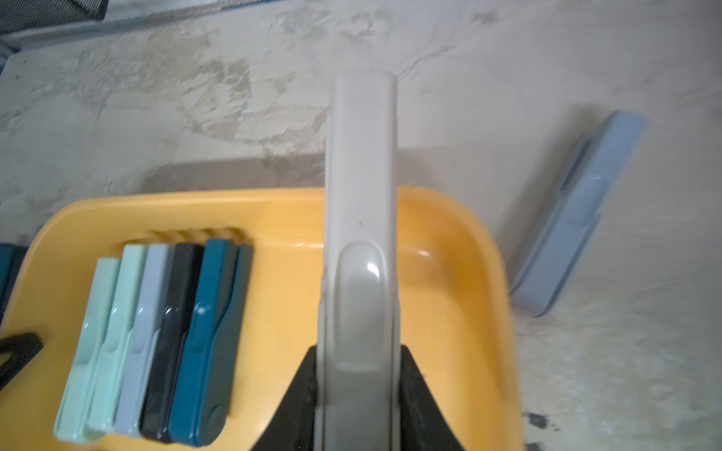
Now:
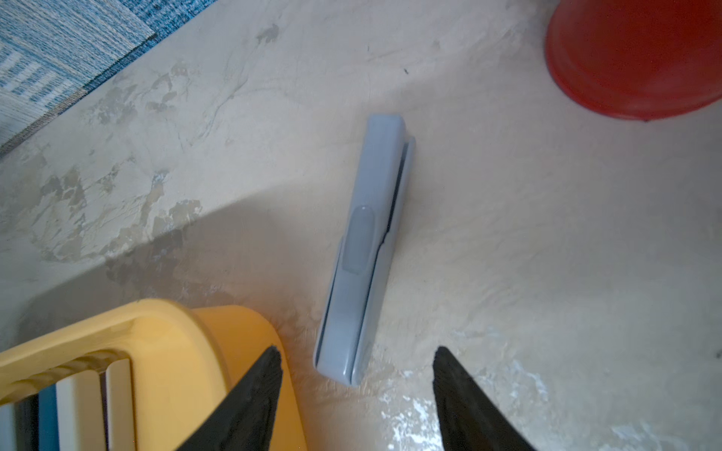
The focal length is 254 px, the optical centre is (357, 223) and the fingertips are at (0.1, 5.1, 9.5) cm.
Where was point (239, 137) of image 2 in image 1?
[436, 90]
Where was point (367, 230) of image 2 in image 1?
[595, 197]
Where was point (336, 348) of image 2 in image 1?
[542, 281]
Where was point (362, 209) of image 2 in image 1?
[594, 180]
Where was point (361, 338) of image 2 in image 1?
[566, 281]
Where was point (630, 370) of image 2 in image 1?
out of view
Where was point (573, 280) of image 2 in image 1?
out of view
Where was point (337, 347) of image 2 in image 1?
[543, 281]
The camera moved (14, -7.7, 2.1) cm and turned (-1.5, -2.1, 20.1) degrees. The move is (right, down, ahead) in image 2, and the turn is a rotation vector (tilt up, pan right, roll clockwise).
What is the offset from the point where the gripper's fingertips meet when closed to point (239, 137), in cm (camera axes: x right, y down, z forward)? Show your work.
Match in image 1: (436, 90)
Lens distortion: small
Corrected for the turn = (436, 90) rotated by (1.5, 2.1, -20.1) degrees = (394, 59)
Disparity in x = 394 - 239 = 155 px
Pixels from centre = 394 - 357 = 37 px
Depth = (focal length * move right - pixels from centre * move ahead) / disparity = (254 * 14 - 37 * 2.1) / 155 = (3556 - 77.7) / 155 = 3478.3 / 155 = 22.4 cm
Right of the camera: about -10.5 cm
Down from the camera: about -7.1 cm
From the fingertips = (right, down, depth) - fingertips = (-10.5, -7.1, 22.4) - (0.1, 5.1, 9.5) = (-10.6, -12.2, 12.9) cm
Is that point where the fingertips would close? no
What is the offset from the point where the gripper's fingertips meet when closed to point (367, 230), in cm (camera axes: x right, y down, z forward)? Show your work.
Match in image 1: (595, 197)
Lens distortion: small
Corrected for the turn = (595, 197) rotated by (1.5, 2.1, -20.1) degrees = (589, 104)
Disparity in x = 589 - 367 = 222 px
Pixels from centre = 589 - 357 = 232 px
Depth = (focal length * move right - pixels from centre * move ahead) / disparity = (254 * 14 - 232 * 2.1) / 222 = (3556 - 487.2) / 222 = 3068.8 / 222 = 13.8 cm
Right of the camera = (x - centre x) * depth / focal length = (367 - 357) * 13.8 / 254 = 0.5 cm
Down from the camera = (y - centre y) * depth / focal length = (230 - 223) * 13.8 / 254 = 0.4 cm
From the fingertips = (right, down, depth) - fingertips = (0.5, 0.4, 13.8) - (0.1, 5.1, 9.5) = (0.4, -4.7, 4.3) cm
Is that point where the fingertips would close? no
